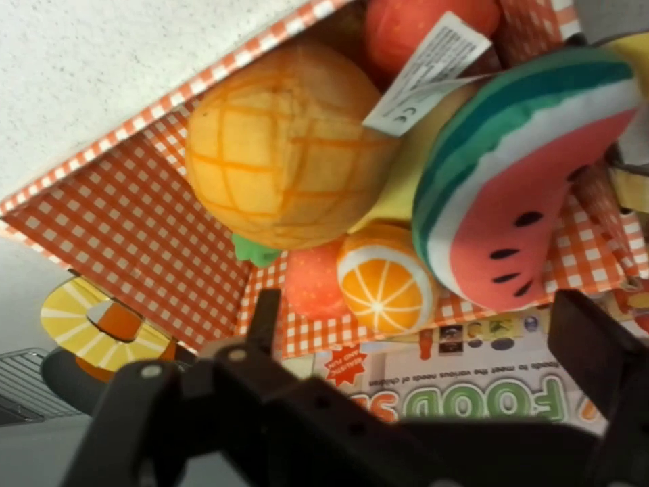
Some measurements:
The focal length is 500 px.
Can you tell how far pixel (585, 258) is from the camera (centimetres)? 23.6
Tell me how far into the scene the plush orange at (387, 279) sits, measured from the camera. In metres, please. 0.234
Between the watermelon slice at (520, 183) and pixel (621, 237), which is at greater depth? pixel (621, 237)
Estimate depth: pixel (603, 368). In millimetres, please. 131
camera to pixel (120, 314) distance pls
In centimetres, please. 29.0
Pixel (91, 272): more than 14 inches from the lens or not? No.
